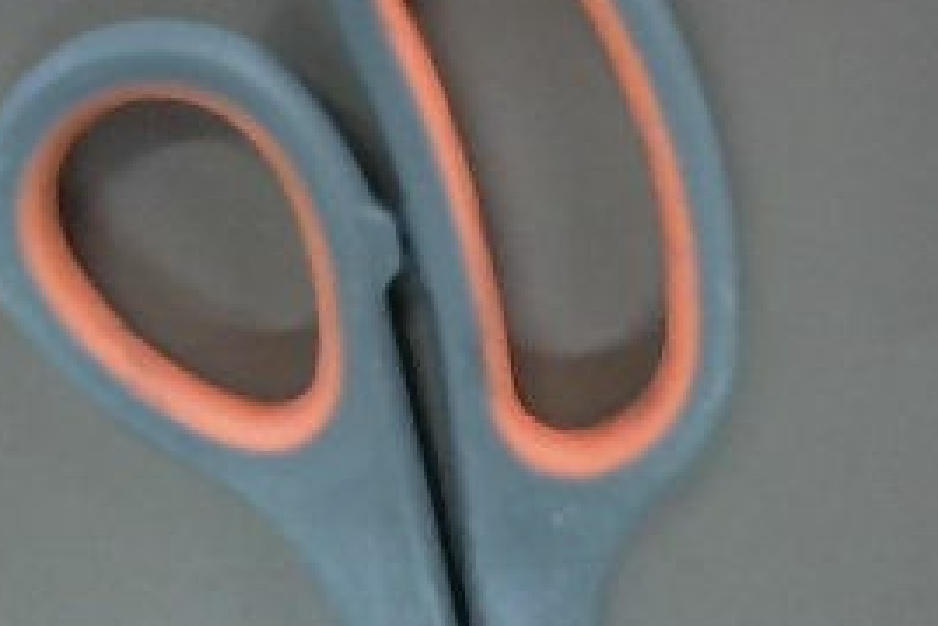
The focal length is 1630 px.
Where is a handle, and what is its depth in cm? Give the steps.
Location: (547, 498)
Opposite edges: (437, 327), (731, 265)
Span in pixels = sqrt((731 - 437)^2 + (327 - 265)^2) = 300 px
True span ≈ 3.3 cm
Depth = focal length * true span / span in pixels = 1630 * 3.3 / 300 = 17.9 cm
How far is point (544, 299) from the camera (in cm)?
18.2
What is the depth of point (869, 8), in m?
0.176
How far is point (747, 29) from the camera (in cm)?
17.7
